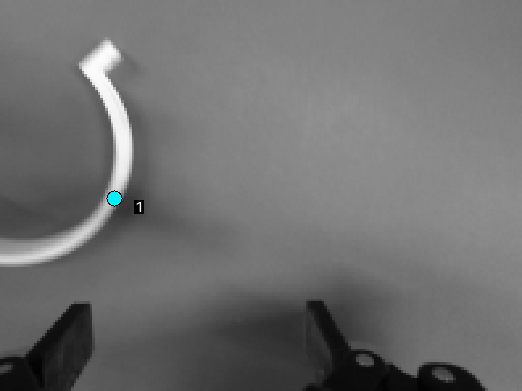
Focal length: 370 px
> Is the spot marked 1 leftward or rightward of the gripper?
left
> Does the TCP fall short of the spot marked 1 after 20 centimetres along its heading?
no
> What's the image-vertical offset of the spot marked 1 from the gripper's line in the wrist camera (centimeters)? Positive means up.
3.6
